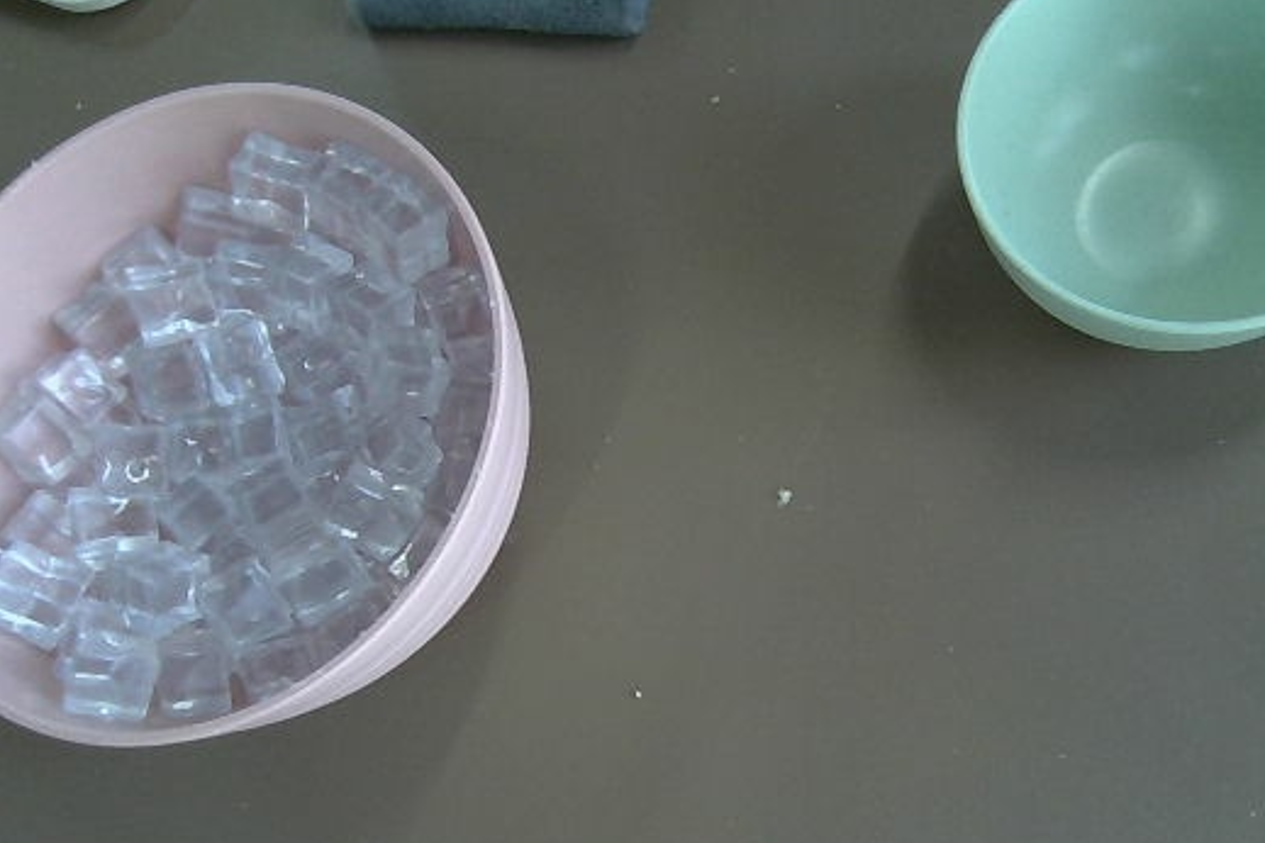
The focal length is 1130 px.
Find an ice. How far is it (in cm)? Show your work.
Pixel: (32, 434)
Edges: (1, 405), (72, 471)
Apparent size = sqrt((72 - 1)**2 + (471 - 405)**2) = 97 px
Physical size ~ 3.0 cm
Depth = focal length * physical size / apparent size = 1130 * 3.0 / 97 = 34.9 cm
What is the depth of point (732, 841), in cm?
35.9
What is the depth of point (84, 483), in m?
0.368
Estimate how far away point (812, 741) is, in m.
0.361
